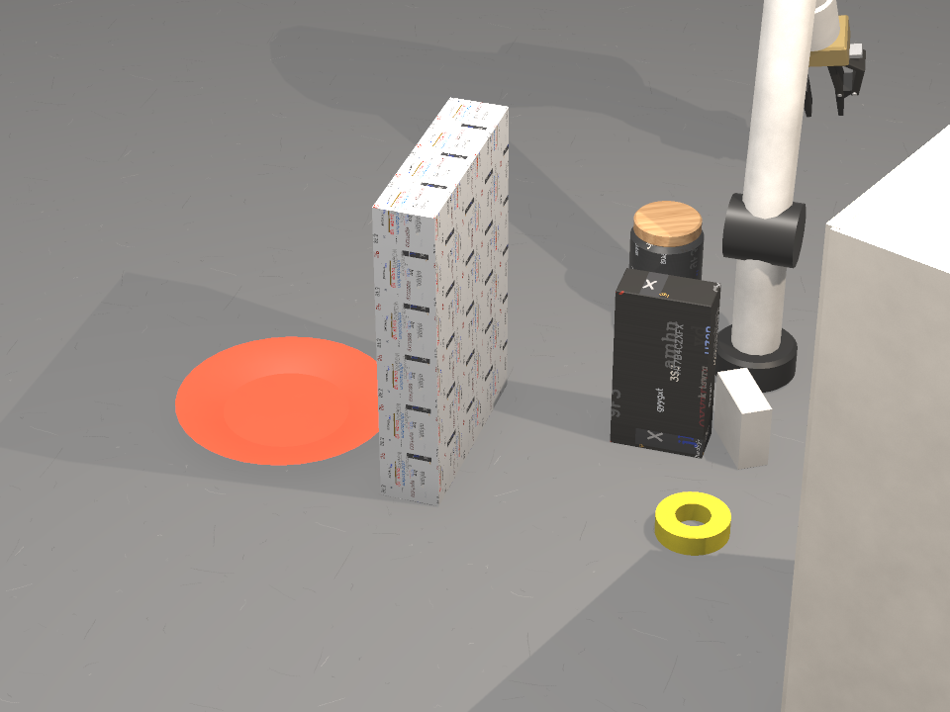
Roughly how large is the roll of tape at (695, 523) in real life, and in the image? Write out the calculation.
Physical size ~ 6.5 cm
Endpoints: (656, 521), (730, 525)
Size in pixels = sqrt((730 - 656)**2 + (525 - 521)**2) = 74 px
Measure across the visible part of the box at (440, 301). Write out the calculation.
Physical size ~ 35.1 cm
Endpoints: (440, 112), (440, 503)
Size in pixels = 503 - 112 = 391 px
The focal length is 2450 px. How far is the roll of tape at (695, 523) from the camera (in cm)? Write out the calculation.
Distance from the camera = focal length * physical size / size in pixels = 2450 * 6.5 / 74 = 215.2 cm
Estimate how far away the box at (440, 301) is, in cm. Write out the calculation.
Distance from the camera = focal length * physical size / size in pixels = 2450 * 35.1 / 391 = 219.9 cm
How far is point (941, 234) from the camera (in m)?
1.68
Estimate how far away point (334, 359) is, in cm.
237.4
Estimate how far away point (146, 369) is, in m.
2.38
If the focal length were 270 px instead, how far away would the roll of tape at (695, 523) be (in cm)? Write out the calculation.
Distance from the camera = focal length * physical size / size in pixels = 270 * 6.5 / 74 = 23.7 cm
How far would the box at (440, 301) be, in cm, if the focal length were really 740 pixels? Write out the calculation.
Distance from the camera = focal length * physical size / size in pixels = 740 * 35.1 / 391 = 66.4 cm
